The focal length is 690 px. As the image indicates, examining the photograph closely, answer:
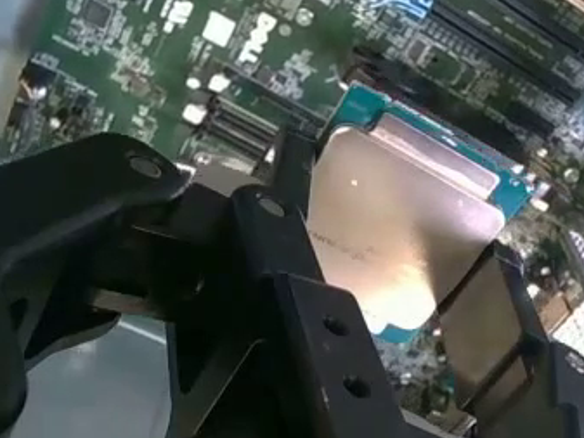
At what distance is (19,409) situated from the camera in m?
0.066

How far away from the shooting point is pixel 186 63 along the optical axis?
35.1 cm

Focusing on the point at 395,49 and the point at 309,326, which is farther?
the point at 395,49

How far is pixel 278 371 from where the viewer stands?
82mm

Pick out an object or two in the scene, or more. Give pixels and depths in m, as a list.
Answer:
- cpu (399,220): 0.141 m

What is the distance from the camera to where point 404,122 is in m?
0.136

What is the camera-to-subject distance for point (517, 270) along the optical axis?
0.463 ft

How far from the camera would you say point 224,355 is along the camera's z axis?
9.6 centimetres

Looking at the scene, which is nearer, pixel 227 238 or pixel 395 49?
pixel 227 238

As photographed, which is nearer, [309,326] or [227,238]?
[309,326]

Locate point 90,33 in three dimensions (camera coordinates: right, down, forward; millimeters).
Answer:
(-97, -90, 349)

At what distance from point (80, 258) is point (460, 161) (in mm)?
77

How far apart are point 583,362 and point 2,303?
91 mm

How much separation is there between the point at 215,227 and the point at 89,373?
0.307 metres

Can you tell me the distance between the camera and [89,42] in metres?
0.351

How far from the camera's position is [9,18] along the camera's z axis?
14.26 inches

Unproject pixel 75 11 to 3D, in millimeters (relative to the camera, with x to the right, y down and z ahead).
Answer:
(-102, -99, 344)

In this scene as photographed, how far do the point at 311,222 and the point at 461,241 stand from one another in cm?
3.2
